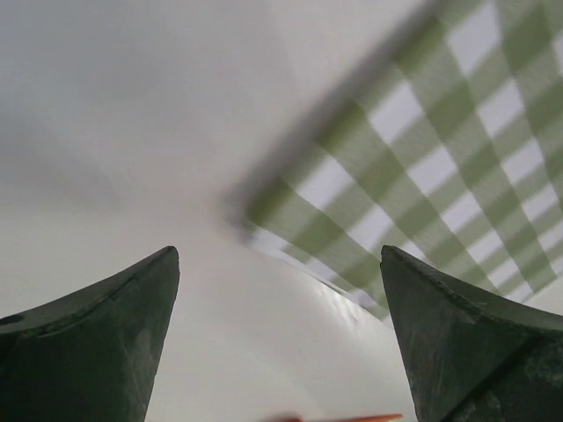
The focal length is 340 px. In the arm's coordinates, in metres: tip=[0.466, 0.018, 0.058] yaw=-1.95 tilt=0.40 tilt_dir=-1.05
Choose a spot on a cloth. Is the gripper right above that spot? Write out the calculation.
Cloth: pixel (438, 166)
Spot straight below the gripper: (260, 209)
Gap right in the image: about 0.108 m
Gap up in the image: about 0.011 m
Image right, in the arm's axes = (cos(yaw), sin(yaw)) = (cos(-1.95), sin(-1.95)) = (-0.370, -0.929)
Image up, in the arm's axes = (-sin(yaw), cos(yaw)) = (0.929, -0.370)
Move = gap right * image right + gap up * image up = 0.108 * (-0.370, -0.929) + 0.011 * (0.929, -0.370) = (-0.030, -0.104) m
Goal = tip + move = (0.466, 0.018) + (-0.030, -0.104) = (0.436, -0.086) m
Length of the move = sqrt((-0.030)^2 + (-0.104)^2) = 0.108 m
Lined up (within 0.02 m)? 0.108 >= 0.02, so no
